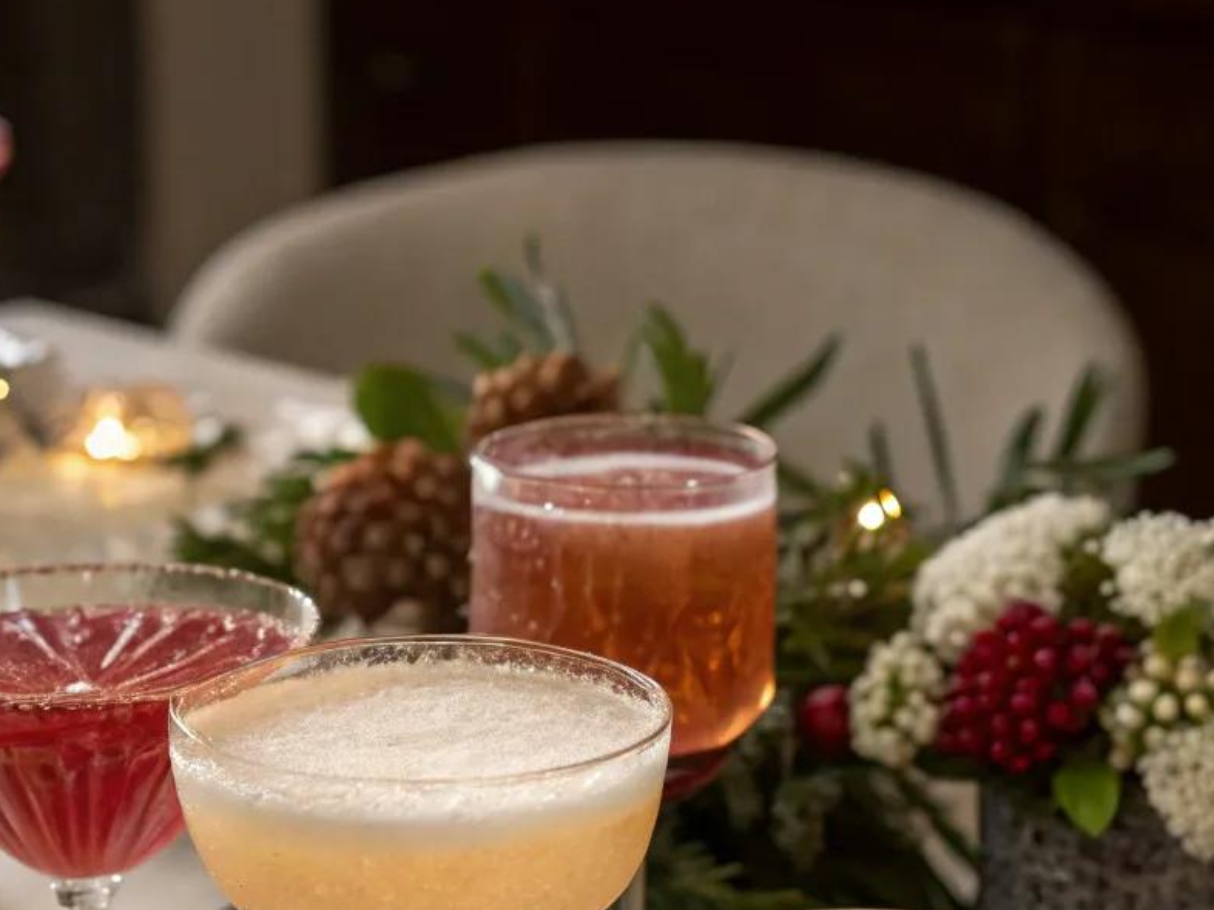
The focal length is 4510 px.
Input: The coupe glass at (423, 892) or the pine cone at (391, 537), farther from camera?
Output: the pine cone
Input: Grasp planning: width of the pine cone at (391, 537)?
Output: 0.049 m
